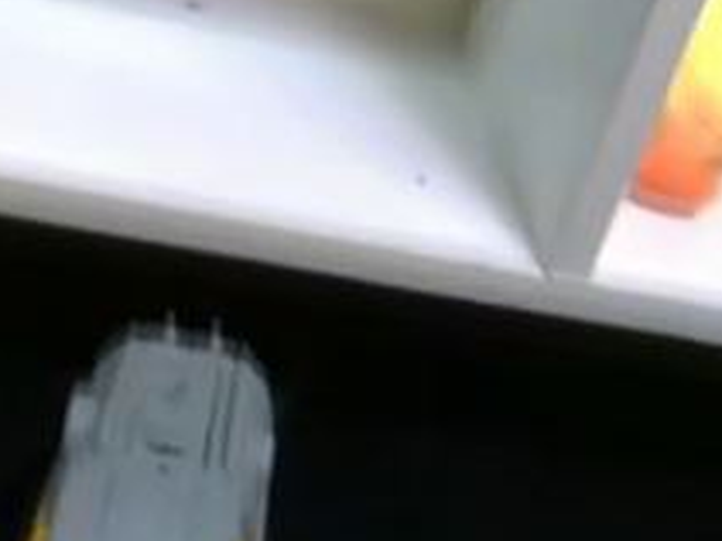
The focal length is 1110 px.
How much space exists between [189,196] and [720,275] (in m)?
0.16

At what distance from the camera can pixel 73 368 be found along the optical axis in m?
0.37

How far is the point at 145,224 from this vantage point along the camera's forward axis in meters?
0.30

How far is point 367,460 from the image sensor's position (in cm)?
36.8

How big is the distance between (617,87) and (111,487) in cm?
16.3

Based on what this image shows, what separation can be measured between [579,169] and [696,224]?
3.11 inches

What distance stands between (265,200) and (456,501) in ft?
0.40

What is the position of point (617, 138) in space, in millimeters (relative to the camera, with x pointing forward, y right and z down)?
(299, 65, -34)

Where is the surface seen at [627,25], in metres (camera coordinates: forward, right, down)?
(0.293, 0.066, -0.062)

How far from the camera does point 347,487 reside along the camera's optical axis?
35.3 cm

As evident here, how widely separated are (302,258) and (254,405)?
0.06 metres

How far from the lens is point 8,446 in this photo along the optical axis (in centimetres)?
32.8

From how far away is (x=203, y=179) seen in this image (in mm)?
311

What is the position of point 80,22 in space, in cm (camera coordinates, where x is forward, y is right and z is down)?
(38.7, -10.0, -8.7)

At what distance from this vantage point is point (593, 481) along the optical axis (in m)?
0.39

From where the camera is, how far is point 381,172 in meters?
0.35

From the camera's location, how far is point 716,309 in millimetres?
330

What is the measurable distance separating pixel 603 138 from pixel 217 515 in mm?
142
